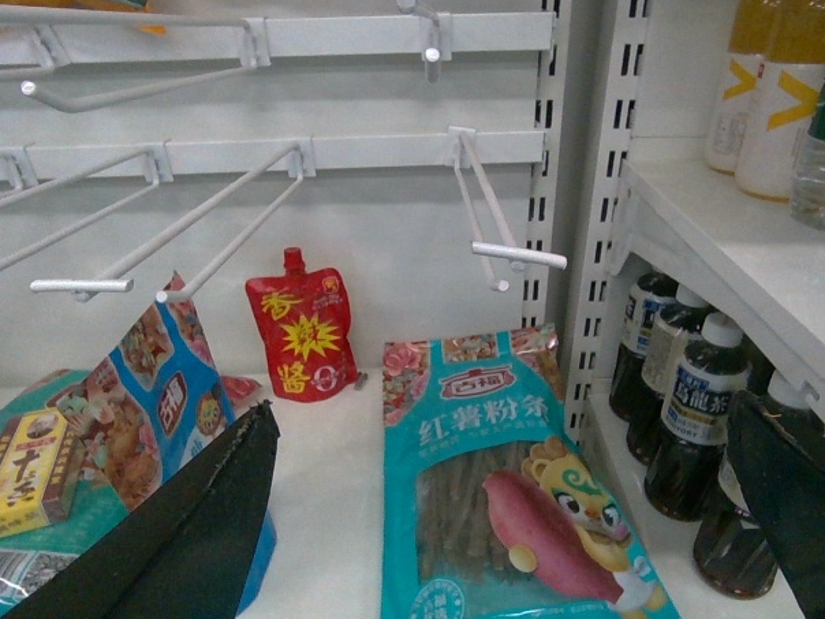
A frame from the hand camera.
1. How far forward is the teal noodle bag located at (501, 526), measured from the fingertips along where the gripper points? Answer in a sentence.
The axial distance from the jaws to the teal noodle bag located at (501, 526) is 19.0 cm.
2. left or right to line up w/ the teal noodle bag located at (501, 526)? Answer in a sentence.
In this image, the teal noodle bag located at (501, 526) sits on the gripper's right.
